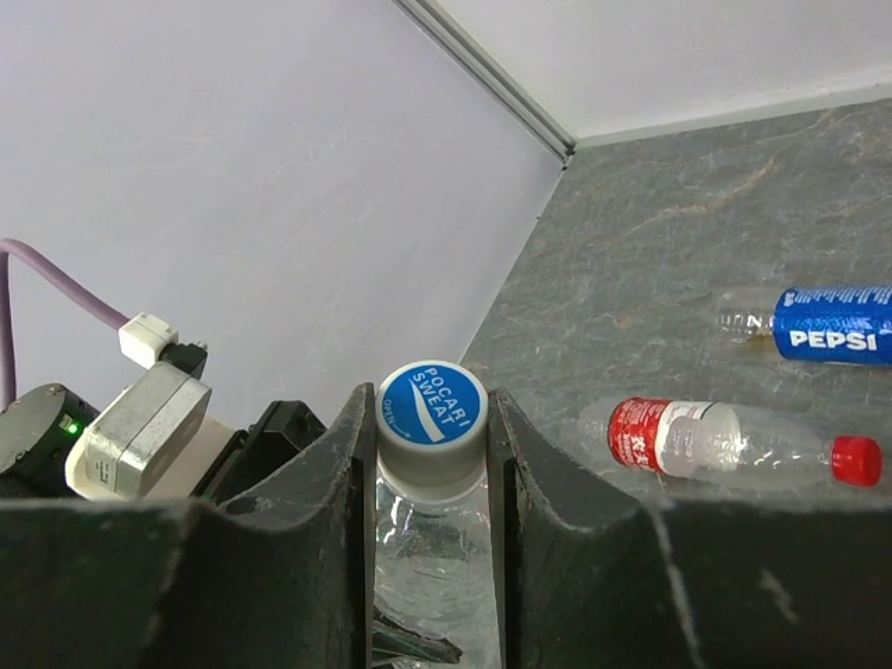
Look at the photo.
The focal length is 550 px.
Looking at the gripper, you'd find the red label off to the right in this shot.
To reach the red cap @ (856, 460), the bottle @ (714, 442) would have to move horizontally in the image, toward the right.
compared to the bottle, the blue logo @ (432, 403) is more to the left in this shot.
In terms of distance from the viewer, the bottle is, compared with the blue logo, farther.
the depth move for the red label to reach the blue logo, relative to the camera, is closer
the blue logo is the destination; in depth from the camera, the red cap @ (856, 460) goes closer
